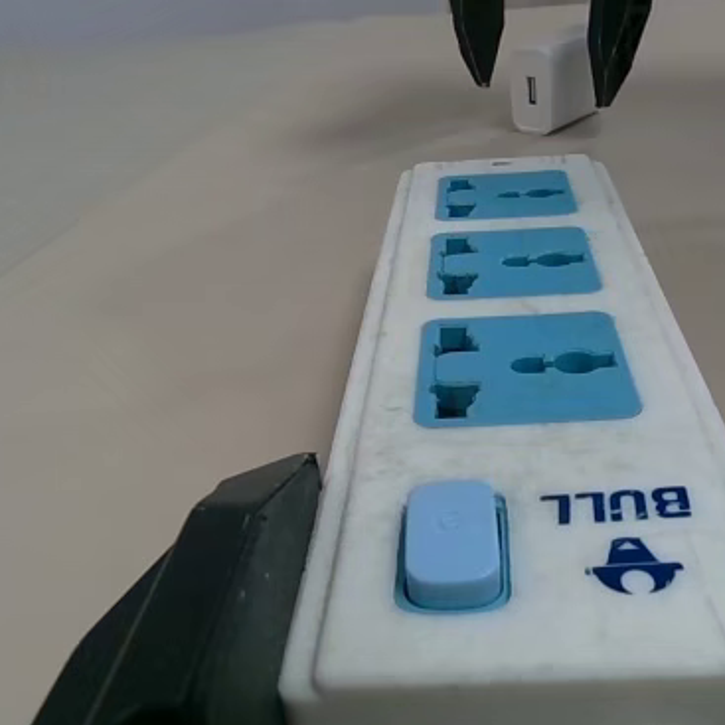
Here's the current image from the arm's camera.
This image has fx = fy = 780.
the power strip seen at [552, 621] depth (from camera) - 8.1 centimeters
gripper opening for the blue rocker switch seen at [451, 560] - 1.1 centimeters
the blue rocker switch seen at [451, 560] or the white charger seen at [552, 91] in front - the blue rocker switch
